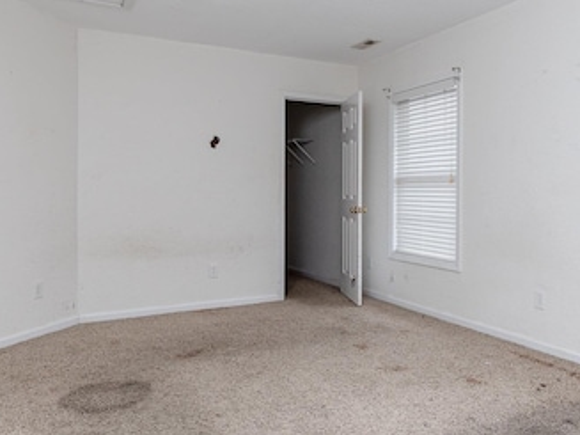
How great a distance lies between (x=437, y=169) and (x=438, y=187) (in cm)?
16

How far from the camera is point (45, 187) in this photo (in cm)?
437

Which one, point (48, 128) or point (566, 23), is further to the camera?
point (48, 128)

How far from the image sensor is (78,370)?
11.4ft

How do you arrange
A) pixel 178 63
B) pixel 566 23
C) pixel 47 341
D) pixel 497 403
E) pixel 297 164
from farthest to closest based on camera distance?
pixel 297 164
pixel 178 63
pixel 47 341
pixel 566 23
pixel 497 403

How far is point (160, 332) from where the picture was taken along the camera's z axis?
14.3 feet

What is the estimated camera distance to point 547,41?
11.5 feet

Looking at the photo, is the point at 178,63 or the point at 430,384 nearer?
the point at 430,384

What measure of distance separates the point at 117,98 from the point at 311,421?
3.41 m

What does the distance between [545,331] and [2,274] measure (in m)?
3.80

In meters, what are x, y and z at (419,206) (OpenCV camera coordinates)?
(1.22, -0.10, 4.90)

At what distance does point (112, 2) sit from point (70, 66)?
85 cm

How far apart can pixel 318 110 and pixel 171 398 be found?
177 inches

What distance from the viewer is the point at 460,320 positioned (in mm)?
4350

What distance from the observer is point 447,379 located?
312 centimetres

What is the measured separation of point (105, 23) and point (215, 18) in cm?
94

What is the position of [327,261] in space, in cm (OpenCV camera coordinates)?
(49, 54, 673)

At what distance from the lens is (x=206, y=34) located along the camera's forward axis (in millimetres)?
4772

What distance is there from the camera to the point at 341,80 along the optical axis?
576 cm

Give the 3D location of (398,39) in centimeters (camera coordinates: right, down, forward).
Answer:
(100, -163, 478)

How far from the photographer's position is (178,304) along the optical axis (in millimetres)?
5147

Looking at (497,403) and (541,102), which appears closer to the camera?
(497,403)

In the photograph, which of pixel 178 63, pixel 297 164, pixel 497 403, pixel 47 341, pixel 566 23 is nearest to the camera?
pixel 497 403
